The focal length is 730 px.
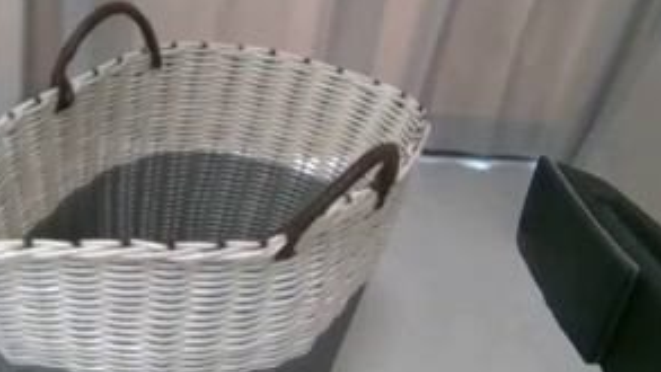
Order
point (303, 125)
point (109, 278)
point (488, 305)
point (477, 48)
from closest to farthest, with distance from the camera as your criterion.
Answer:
point (109, 278)
point (303, 125)
point (488, 305)
point (477, 48)

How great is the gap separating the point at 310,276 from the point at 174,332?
11.9 centimetres

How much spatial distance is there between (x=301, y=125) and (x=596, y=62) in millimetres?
981

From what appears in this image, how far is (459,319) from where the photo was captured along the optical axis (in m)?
1.267

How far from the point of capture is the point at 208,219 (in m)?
0.951

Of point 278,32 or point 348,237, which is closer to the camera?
point 348,237

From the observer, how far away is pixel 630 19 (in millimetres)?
1634

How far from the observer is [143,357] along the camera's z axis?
575 millimetres

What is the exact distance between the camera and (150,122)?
0.833m

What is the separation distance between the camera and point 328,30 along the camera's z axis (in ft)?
4.833

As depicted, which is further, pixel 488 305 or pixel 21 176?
pixel 488 305

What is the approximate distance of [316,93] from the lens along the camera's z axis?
2.939 ft

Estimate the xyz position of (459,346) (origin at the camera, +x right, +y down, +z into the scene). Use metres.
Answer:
(0.197, 0.255, 1.206)

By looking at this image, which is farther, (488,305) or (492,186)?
(492,186)

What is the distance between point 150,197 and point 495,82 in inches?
38.98

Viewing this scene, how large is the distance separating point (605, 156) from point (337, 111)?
0.675 metres

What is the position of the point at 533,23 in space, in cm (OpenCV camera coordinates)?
(40.8, -33.6, 161.1)

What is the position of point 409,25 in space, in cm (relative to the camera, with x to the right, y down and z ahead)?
(14.9, -32.0, 151.4)

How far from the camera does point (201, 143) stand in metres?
0.896

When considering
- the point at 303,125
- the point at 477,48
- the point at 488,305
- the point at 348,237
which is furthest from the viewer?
the point at 477,48

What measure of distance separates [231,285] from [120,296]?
0.085m

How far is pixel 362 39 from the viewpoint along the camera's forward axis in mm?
1498

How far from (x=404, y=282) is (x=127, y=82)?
70.3cm
